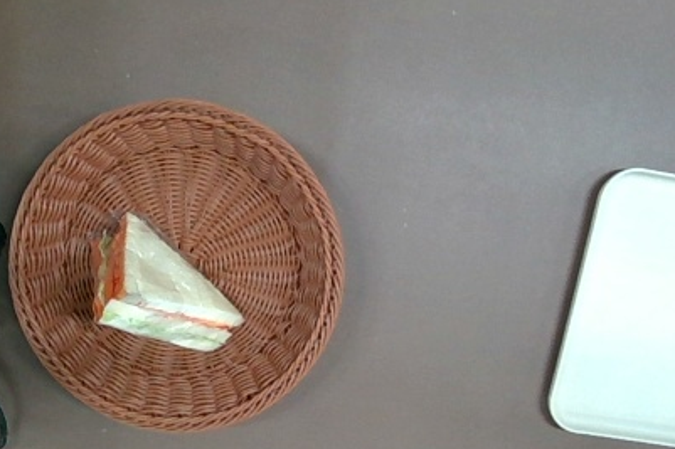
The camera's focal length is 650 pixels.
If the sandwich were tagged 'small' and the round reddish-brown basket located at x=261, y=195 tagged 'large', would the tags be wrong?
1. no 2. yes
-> 1
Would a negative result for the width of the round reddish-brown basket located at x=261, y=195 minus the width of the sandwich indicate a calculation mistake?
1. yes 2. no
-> 1
